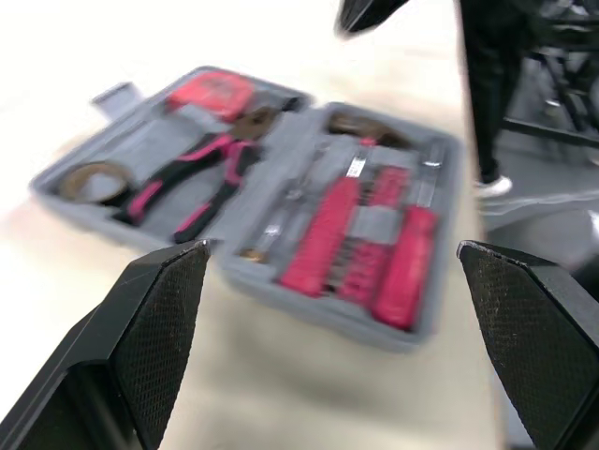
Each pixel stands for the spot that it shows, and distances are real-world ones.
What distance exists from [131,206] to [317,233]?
0.372ft

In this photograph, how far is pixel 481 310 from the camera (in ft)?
0.301

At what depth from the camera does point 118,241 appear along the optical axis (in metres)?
0.217

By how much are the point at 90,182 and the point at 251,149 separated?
0.110 m

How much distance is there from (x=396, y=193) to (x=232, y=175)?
0.373 ft

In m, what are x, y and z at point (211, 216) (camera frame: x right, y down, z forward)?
(-0.054, -0.004, 0.229)

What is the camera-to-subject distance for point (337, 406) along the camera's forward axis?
6.76 inches

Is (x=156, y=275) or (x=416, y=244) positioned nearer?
(x=156, y=275)

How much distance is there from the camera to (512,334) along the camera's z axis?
77mm

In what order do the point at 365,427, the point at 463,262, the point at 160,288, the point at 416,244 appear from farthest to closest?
the point at 416,244 → the point at 365,427 → the point at 463,262 → the point at 160,288

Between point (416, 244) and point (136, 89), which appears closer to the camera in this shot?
point (416, 244)

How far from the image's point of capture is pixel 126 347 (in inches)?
2.33

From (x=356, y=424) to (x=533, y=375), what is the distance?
0.117 meters

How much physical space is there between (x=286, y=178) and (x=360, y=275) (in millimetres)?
87

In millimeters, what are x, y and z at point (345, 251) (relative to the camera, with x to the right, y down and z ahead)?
(28, 17, 218)

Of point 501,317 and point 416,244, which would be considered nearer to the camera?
point 501,317

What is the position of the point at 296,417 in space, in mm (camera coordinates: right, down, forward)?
(-1, 88, 166)

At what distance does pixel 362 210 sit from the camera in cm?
24.3

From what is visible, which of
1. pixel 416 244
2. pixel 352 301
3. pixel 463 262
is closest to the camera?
pixel 463 262

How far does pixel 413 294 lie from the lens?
0.200 m

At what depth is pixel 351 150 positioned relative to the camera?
0.288 m

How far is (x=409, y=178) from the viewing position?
0.273 m

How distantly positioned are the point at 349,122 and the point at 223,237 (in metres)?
0.157
